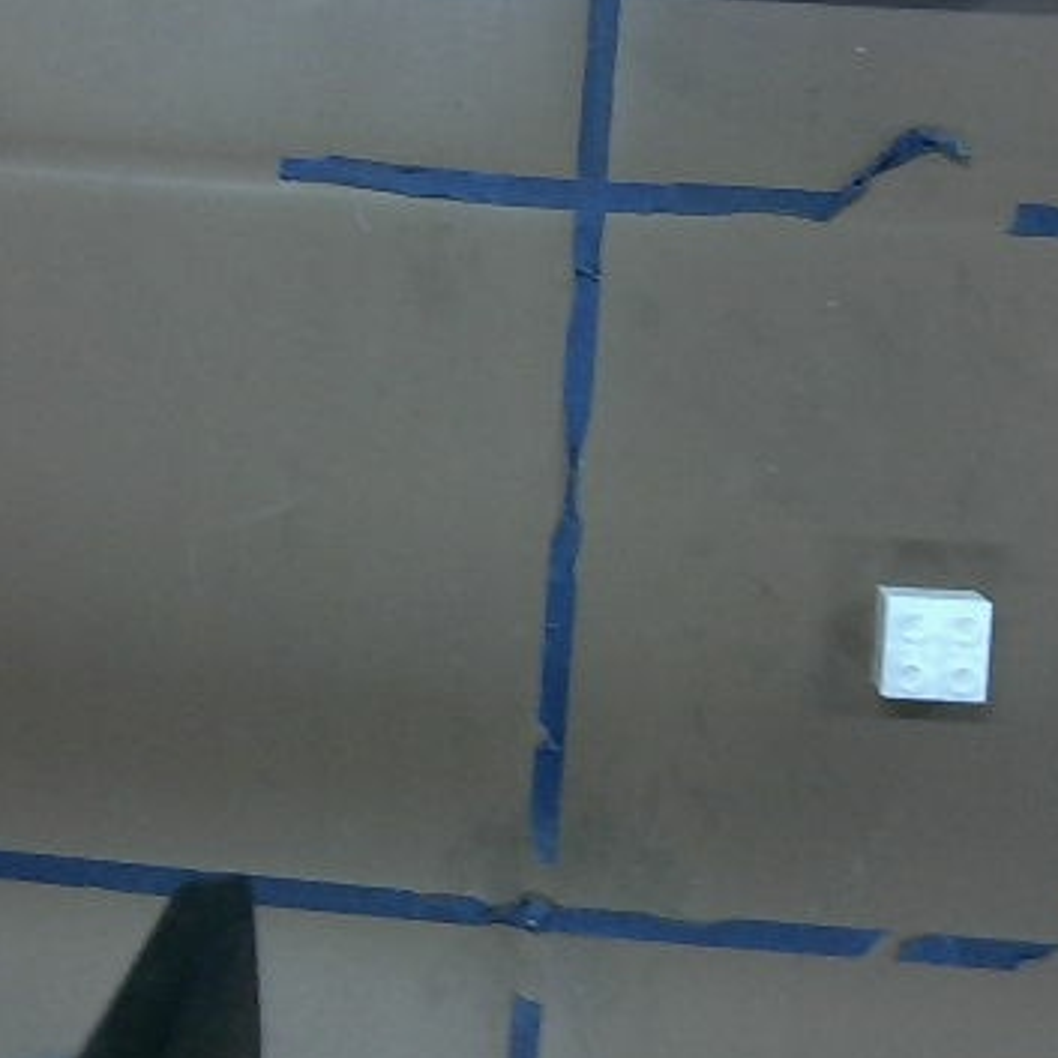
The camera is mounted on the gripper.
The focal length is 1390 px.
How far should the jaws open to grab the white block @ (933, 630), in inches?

It's about 1.3 in across.

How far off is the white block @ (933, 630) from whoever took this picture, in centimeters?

Depth: 42.9 cm.

